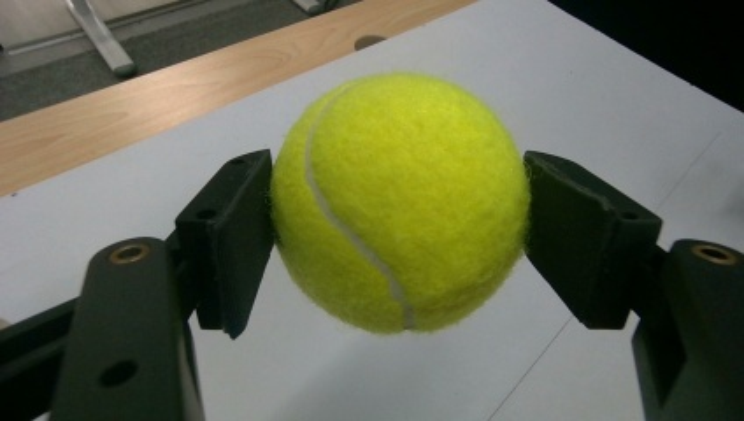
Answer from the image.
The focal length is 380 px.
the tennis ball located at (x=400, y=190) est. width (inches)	2.6
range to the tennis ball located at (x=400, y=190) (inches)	3.3
